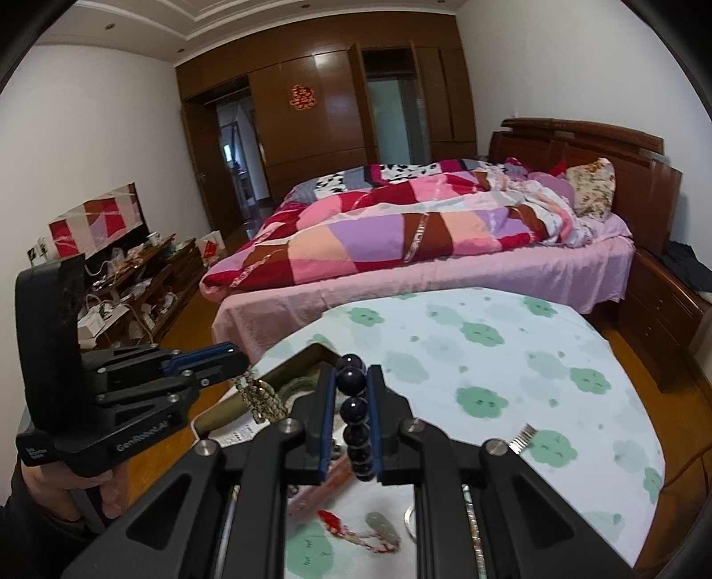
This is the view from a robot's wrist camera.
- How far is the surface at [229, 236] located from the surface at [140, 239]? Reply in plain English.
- About 6.0 feet apart.
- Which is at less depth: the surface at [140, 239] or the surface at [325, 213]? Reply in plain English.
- The surface at [325, 213] is closer.
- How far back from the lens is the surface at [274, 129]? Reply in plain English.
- Looks like 8.7 feet.
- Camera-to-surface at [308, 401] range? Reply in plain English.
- 0.3 feet, roughly.
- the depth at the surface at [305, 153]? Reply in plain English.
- Approximately 9.3 feet.
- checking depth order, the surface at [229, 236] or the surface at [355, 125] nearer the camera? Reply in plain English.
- The surface at [355, 125] is nearer the lens.
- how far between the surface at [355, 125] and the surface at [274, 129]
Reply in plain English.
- I'd say 3.1 feet.
